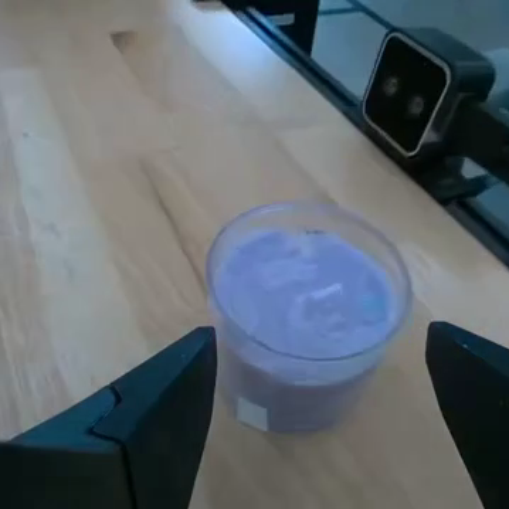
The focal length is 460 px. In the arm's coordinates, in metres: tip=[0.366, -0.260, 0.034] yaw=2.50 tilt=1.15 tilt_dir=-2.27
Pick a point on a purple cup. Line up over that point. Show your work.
Purple cup: at (308, 329)
Where the gripper would land: (316, 346)
Offset right in the image ~ -0.001 m
Offset up in the image ~ 0.005 m
Image right, in the arm's axes = (cos(yaw), sin(yaw)) = (cos(2.50), sin(2.50)) = (-0.801, 0.598)
Image up, in the arm's axes = (-sin(yaw), cos(yaw)) = (-0.598, -0.801)
Move = offset right * image right + offset up * image up = -0.001 * (-0.801, 0.598) + 0.005 * (-0.598, -0.801) = (-0.002, -0.005) m
Target = tip + move = (0.366, -0.260) + (-0.002, -0.005) = (0.364, -0.265) m
Length of the move = sqrt((-0.002)**2 + (-0.005)**2) = 0.005 m
Lined up to begin with (within 0.02 m)? 0.005 < 0.02, so yes
